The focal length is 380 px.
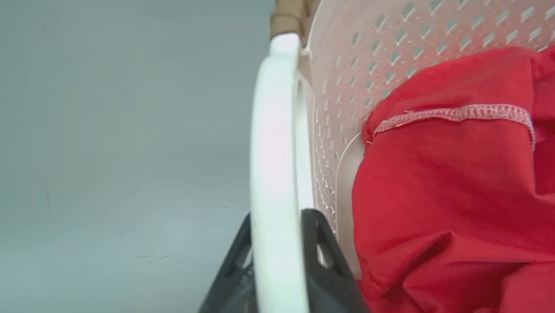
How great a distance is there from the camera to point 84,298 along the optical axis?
1.065ft

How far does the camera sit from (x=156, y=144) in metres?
0.378

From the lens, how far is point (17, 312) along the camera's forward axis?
32.3 centimetres

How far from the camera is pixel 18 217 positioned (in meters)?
0.352

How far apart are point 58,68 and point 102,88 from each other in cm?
5.3

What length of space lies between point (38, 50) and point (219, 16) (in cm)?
19.4

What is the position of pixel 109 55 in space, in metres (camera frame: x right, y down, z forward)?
(-0.173, -0.104, 0.405)

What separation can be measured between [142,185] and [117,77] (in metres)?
0.119

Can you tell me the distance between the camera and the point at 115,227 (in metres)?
0.349

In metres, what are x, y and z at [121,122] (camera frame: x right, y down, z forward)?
(-0.157, -0.034, 0.386)

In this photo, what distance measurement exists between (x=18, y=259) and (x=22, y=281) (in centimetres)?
2.2

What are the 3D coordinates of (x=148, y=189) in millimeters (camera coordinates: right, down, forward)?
(-124, 32, 361)

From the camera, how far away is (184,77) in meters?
0.399

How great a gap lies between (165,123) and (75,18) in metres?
0.157

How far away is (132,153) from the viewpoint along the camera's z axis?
37.6cm

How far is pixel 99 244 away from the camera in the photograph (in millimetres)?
344

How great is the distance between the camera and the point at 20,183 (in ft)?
1.191

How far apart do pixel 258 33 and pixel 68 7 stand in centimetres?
20.7
